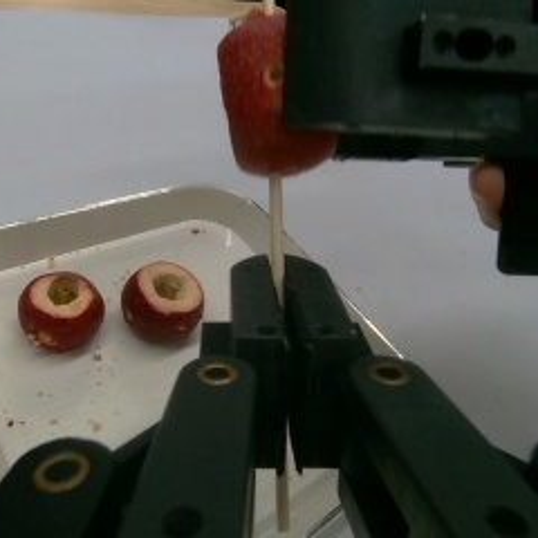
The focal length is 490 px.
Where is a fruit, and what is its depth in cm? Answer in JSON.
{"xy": [61, 299], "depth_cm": 17.8}
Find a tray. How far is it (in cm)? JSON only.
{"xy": [34, 397], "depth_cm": 16.2}
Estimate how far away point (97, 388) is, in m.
0.170
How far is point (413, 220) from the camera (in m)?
0.306
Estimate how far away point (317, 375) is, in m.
0.074
